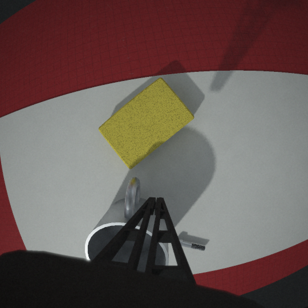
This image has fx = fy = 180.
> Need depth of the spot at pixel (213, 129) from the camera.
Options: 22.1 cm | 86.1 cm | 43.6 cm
22.1 cm
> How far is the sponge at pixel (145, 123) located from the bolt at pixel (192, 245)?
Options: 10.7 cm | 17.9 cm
17.9 cm
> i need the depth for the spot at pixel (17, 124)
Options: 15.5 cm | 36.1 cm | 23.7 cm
23.7 cm
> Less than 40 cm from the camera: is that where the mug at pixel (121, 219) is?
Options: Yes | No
Yes
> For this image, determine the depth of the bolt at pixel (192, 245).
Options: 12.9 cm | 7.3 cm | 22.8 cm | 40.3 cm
22.8 cm
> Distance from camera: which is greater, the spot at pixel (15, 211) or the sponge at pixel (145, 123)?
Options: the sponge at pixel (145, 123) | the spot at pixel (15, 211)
the spot at pixel (15, 211)
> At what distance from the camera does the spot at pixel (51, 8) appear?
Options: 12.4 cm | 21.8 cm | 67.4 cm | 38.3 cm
21.8 cm
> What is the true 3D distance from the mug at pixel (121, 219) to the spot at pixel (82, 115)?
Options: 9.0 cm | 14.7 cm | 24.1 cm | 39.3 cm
14.7 cm
